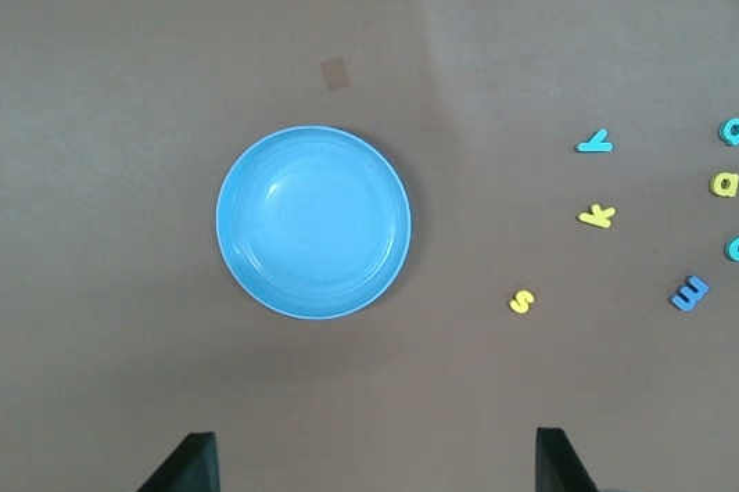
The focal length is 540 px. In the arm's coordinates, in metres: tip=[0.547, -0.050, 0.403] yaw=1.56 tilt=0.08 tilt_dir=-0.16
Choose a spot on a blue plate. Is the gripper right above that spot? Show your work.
Blue plate: pixel (315, 221)
Going straight down, the gripper lands at: (407, 234)
Gap right in the image ≈ -0.096 m
Gap up in the image ≈ 0.014 m
Image right, in the arm's axes = (cos(yaw), sin(yaw)) = (cos(1.56), sin(1.56)) = (0.011, 1.000)
Image up, in the arm's axes = (-sin(yaw), cos(yaw)) = (-1.000, 0.011)
Move = gap right × image right + gap up × image up = -0.096 × (0.011, 1.000) + 0.014 × (-1.000, 0.011) = (-0.015, -0.096) m
New position = tip + move = (0.547, -0.050) + (-0.015, -0.096) = (0.532, -0.146) m
Length of the move = √((-0.015)² + (-0.096)²) = 0.097 m
Lined up (within 0.02 m)? 0.097 ≥ 0.02, so no
